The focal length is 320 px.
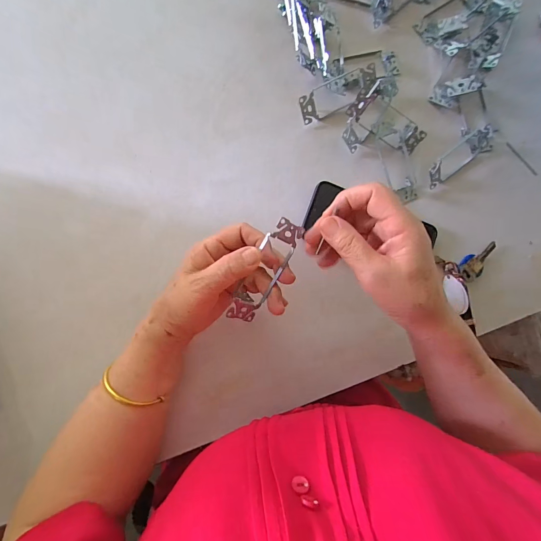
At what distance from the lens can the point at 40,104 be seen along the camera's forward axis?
0.376m

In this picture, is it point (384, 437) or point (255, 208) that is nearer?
point (384, 437)

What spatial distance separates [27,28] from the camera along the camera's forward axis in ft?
1.239

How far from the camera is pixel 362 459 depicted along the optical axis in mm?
238

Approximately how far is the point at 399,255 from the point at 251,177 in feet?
0.704

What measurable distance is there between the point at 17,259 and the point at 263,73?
14.50 inches

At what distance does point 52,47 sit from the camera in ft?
1.244

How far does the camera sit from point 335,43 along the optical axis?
0.409m

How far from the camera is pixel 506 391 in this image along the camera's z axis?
0.309 metres

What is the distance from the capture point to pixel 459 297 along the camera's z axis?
15.96 inches

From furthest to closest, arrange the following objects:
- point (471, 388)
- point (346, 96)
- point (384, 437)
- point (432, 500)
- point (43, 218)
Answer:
point (346, 96) > point (43, 218) > point (471, 388) > point (384, 437) > point (432, 500)

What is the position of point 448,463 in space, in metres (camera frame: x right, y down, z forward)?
(0.130, 0.141, 0.233)

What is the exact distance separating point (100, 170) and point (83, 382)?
0.246 metres

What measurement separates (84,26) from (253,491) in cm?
52.4

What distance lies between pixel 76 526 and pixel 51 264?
0.850ft

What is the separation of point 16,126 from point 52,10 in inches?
5.82

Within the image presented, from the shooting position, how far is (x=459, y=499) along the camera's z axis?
20.9cm

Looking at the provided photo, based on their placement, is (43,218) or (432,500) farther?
(43,218)

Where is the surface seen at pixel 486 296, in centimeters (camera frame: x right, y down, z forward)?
(29.3, 3.5, 43.1)

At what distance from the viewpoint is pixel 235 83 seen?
40.0cm

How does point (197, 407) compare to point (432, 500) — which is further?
point (197, 407)

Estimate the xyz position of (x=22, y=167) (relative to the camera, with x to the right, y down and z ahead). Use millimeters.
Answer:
(-289, -120, 370)

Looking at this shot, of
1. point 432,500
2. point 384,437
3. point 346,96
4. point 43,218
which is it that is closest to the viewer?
point 432,500
